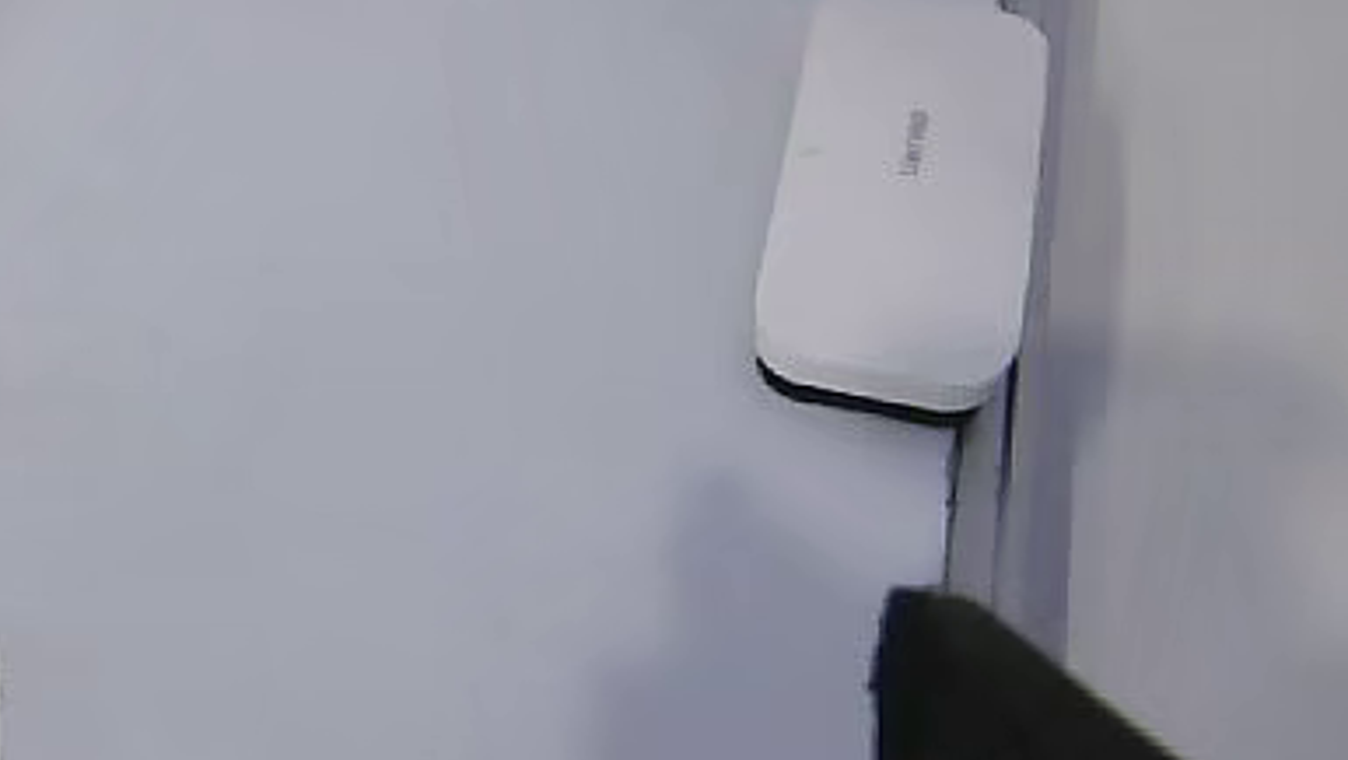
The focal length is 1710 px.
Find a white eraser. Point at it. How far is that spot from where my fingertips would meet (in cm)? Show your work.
Where the fingertips would meet: pixel (425, 705), depth ~ 12.1 cm
White eraser: pixel (898, 267), depth ~ 41.3 cm
Ahead = object depth - fingertip depth = 41.3 - 12.1 = 29.2 cm
Right of the fingertips ~ 11.1 cm
Down from the fingertips ~ -4.4 cm
Total distance = sqrt(ahead**2 + right**2 + down**2) = sqrt(29.2**2 + 11.1**2 + (-4.4)**2) = 31.5 cm
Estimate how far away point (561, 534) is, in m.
0.40
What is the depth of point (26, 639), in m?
0.39
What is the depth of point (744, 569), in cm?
39.6
